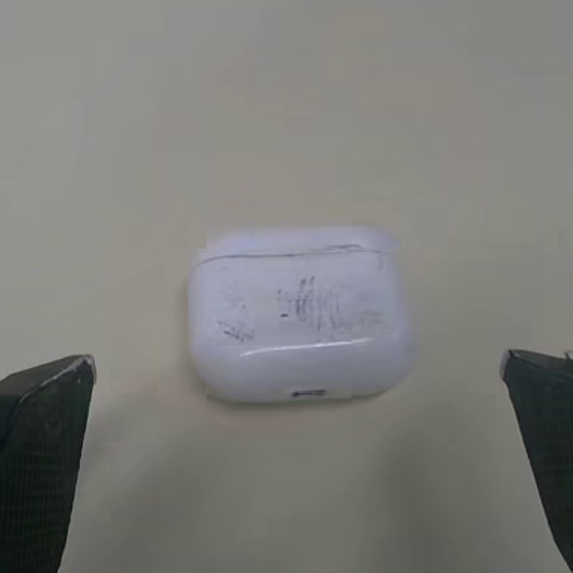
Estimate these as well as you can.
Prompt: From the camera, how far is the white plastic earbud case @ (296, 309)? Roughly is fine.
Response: The depth is 12 centimeters.

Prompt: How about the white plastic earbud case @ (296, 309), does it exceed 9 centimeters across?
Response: No

